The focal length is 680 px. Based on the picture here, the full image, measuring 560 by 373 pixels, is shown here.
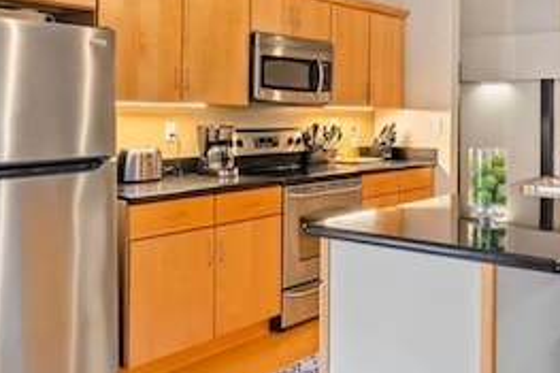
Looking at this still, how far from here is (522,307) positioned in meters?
2.02

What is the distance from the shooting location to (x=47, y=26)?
9.15 ft

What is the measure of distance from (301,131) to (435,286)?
3.14 m

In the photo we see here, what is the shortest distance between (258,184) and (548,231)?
2.12 metres

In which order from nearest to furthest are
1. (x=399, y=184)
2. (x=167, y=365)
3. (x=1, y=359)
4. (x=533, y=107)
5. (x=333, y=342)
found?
(x=333, y=342), (x=1, y=359), (x=167, y=365), (x=399, y=184), (x=533, y=107)

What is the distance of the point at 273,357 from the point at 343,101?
201 cm

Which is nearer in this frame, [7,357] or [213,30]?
[7,357]

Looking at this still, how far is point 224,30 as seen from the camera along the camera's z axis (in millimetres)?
4105

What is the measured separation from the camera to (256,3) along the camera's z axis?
427 centimetres

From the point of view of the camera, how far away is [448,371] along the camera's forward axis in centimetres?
200

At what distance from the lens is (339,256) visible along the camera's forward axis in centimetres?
227

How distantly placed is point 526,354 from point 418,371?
1.13ft

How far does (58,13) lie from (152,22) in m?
0.45

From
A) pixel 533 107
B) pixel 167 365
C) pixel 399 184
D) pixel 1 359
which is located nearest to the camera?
pixel 1 359

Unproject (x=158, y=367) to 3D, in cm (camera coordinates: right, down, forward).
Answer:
(-57, 89, 362)

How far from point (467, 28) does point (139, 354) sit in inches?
193

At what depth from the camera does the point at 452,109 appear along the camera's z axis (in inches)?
207

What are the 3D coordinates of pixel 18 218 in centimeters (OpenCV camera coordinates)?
(-96, 11, 278)

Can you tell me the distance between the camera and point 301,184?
163 inches

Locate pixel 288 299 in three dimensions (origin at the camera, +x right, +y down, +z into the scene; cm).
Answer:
(7, 66, 413)

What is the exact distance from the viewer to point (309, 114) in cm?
518

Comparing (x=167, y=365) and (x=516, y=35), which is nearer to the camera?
(x=167, y=365)
